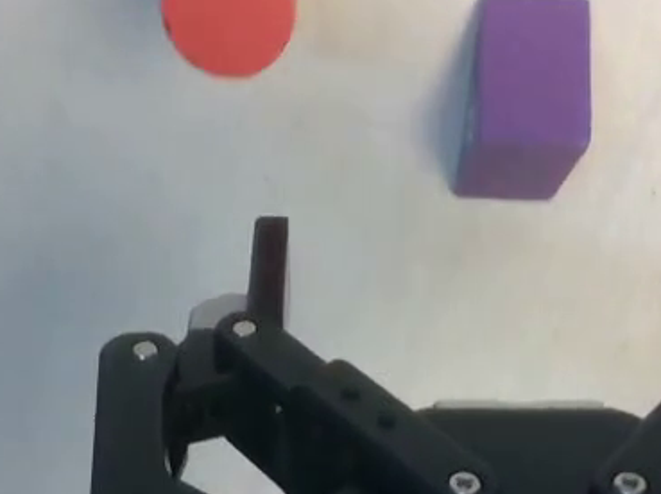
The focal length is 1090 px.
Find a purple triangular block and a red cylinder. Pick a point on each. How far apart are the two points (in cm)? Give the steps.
Purple triangular block: pixel (522, 95), depth ≈ 28.0 cm
Red cylinder: pixel (231, 8), depth ≈ 23.1 cm
Offset across the image ≈ 7.0 cm
Depth offset = 28.0 - 23.1 = 4.9 cm
Distance = sqrt(offset across the image^2 + depth offset^2) = sqrt(7.0^2 + 4.9^2) = 8.5 cm
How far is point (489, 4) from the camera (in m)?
0.28
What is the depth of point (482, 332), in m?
0.35
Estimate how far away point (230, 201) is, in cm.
32.3
